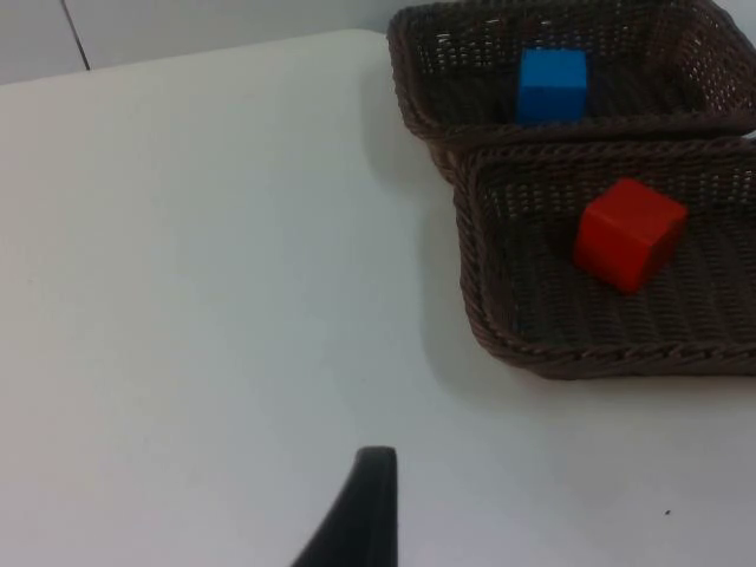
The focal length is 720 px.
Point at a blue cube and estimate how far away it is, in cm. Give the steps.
Pixel: (552, 73)
Edges: (519, 87), (586, 87)
Size in the image = 586 - 519 = 67 px
Real size ≈ 5.1 cm
Distance from the camera = focal length × real size / size in the image = 720 × 5.1 / 67 = 54.8 cm
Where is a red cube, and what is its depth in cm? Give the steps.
Pixel: (631, 227)
Edges: (601, 279), (652, 190)
Size in the image = √((652 - 601)² + (279 - 190)²) = 103 px
Real size ≈ 6.7 cm
Distance from the camera = focal length × real size / size in the image = 720 × 6.7 / 103 = 46.8 cm
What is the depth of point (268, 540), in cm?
40.3
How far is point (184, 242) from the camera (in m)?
0.554
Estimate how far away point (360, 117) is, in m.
0.653
